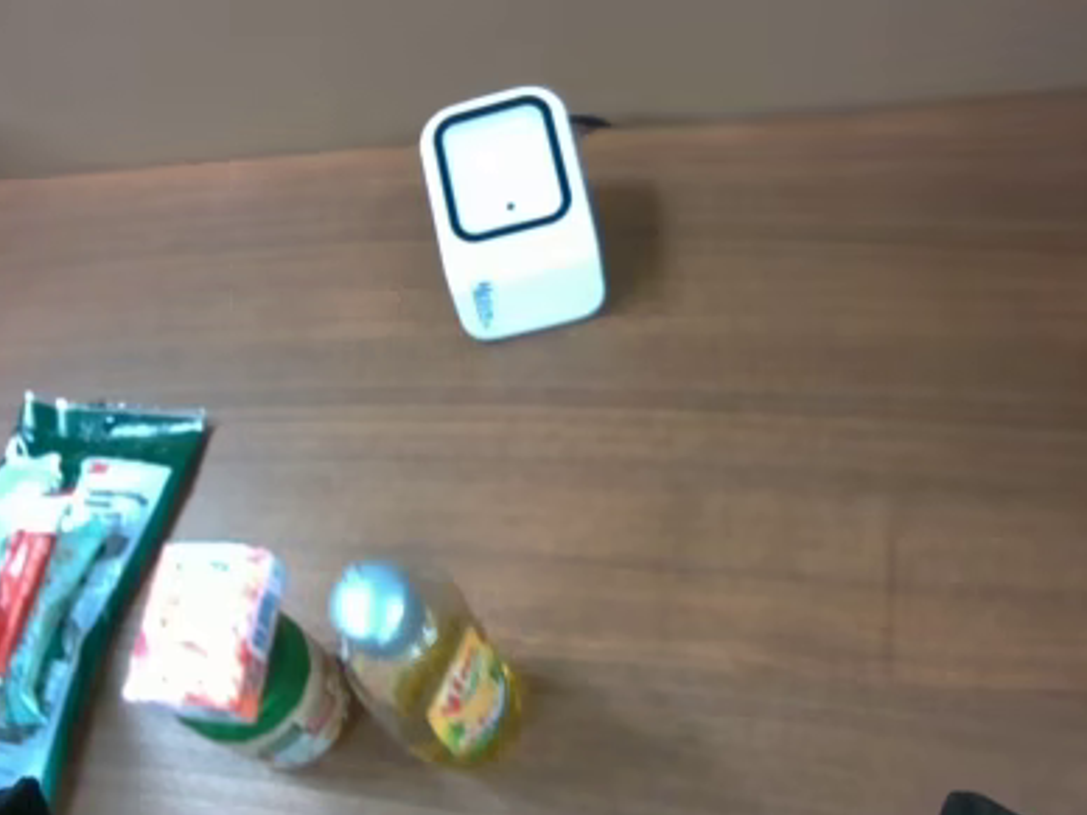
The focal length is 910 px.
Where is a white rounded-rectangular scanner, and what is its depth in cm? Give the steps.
Position in the image: (494, 144)
Edges: (485, 95), (538, 327)
Apparent span = √((538 - 485)² + (327 - 95)²) = 238 px
Actual span ≈ 14.2 cm
Depth = focal length · actual span / apparent span = 910 · 14.2 / 238 = 54.3 cm
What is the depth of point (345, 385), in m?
0.583
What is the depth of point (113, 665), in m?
0.519
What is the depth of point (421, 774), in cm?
45.3
